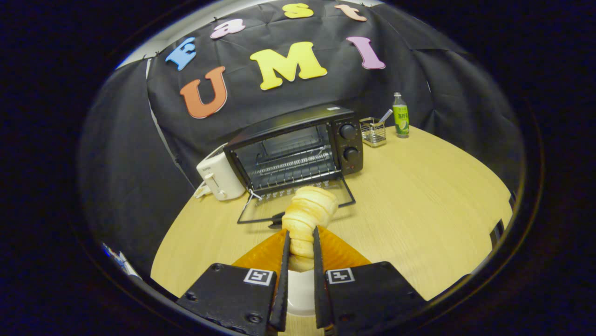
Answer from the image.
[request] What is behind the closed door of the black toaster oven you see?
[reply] The oven's door is actually open.
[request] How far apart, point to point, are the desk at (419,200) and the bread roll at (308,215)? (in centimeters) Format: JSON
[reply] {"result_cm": 25.8}
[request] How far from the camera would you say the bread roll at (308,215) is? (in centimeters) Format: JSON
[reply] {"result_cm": 14.4}
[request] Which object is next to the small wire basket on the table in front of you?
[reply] The green bottle.
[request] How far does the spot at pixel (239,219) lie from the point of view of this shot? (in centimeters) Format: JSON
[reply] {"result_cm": 30.3}
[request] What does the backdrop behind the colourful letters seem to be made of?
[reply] It seems to be made of black fabric.
